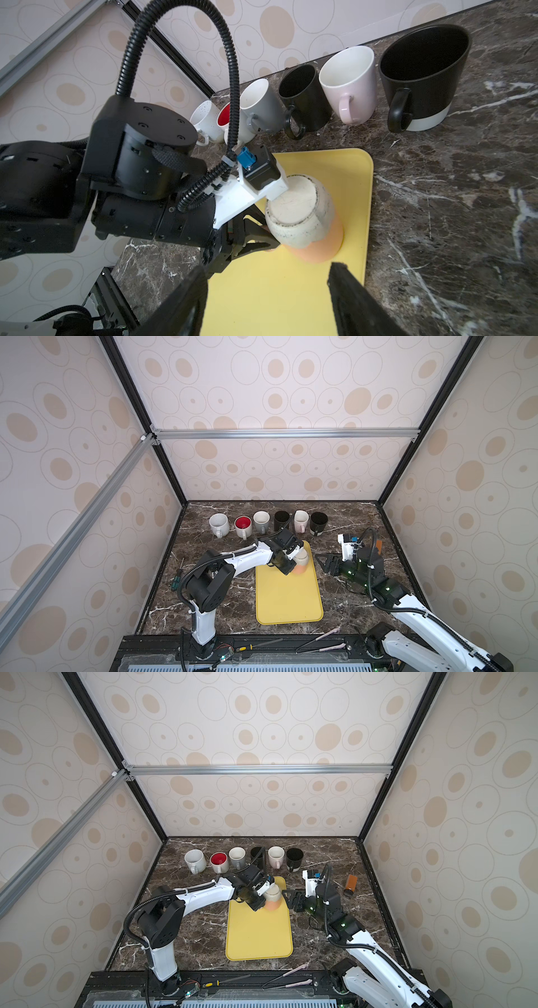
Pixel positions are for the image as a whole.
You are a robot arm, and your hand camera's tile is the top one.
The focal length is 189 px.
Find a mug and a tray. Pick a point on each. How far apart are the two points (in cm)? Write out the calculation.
Mug: pixel (305, 221), depth ≈ 20.5 cm
Tray: pixel (277, 305), depth ≈ 27.5 cm
Offset in the image plane ≈ 13.8 cm
Depth offset = 27.5 - 20.5 = 7.0 cm
Distance = sqrt(offset in the image plane^2 + depth offset^2) = sqrt(13.8^2 + 7.0^2) = 15.5 cm
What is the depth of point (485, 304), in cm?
17.7
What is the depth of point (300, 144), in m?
0.403
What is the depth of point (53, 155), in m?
0.153
